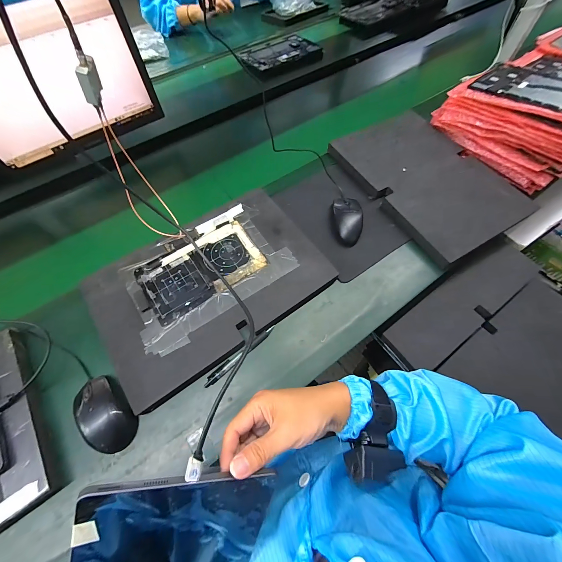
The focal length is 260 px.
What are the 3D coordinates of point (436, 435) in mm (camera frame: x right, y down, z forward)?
(185, 184, 310)

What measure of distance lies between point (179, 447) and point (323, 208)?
0.512m

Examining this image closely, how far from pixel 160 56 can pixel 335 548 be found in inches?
50.94

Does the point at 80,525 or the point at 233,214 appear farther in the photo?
the point at 233,214

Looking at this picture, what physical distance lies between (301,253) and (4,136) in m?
0.616

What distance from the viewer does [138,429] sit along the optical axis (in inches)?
15.07

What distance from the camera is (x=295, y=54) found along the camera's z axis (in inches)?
34.03

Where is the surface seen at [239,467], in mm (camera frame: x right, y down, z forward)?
(-38, 170, 239)

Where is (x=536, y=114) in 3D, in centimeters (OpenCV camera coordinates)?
(48.7, -31.8, 49.7)

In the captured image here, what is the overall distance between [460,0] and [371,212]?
41.61 inches

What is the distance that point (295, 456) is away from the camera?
16.27 inches

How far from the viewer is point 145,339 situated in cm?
41.4

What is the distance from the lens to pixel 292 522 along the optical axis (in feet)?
1.050

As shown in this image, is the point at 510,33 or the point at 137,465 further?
the point at 510,33

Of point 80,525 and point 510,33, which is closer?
point 80,525

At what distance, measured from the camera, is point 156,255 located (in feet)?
1.591

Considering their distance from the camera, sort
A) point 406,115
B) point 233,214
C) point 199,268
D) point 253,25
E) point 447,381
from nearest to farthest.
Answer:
point 447,381, point 199,268, point 233,214, point 406,115, point 253,25

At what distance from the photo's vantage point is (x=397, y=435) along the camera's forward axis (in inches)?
12.35

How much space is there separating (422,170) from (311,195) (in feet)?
0.822

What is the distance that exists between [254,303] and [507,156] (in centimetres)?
62.6

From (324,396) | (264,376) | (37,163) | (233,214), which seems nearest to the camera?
(324,396)

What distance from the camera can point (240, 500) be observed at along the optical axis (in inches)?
9.92

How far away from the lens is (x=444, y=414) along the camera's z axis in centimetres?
30.8
